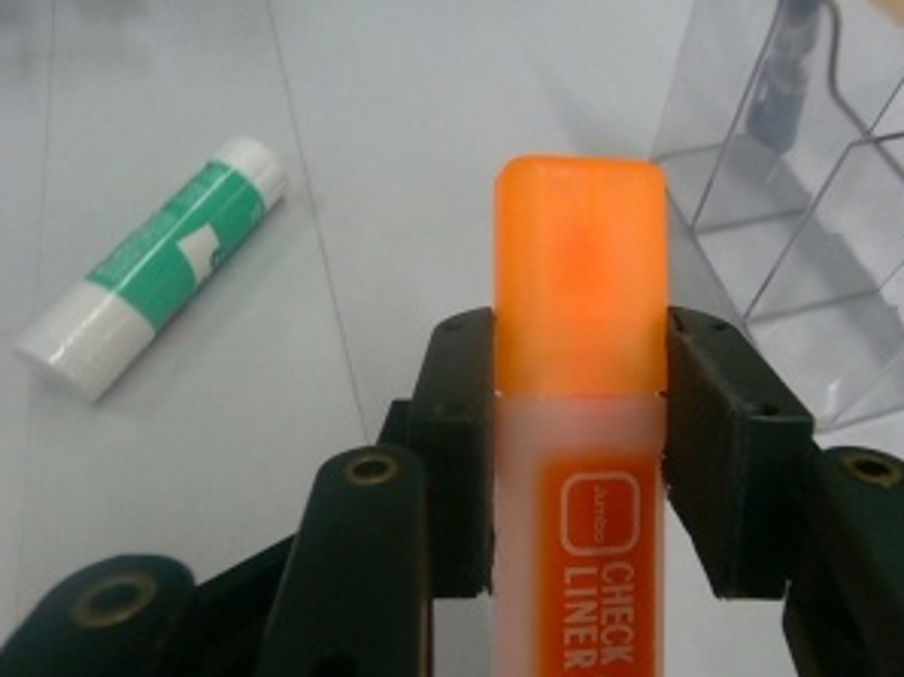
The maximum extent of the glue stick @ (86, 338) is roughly 10 cm.
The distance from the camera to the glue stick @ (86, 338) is 18 cm.
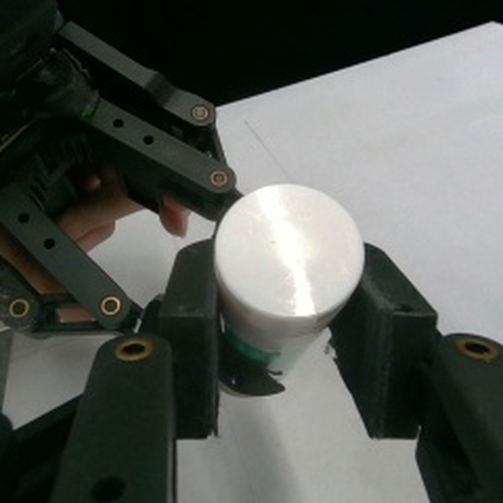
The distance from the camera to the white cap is 9 cm.
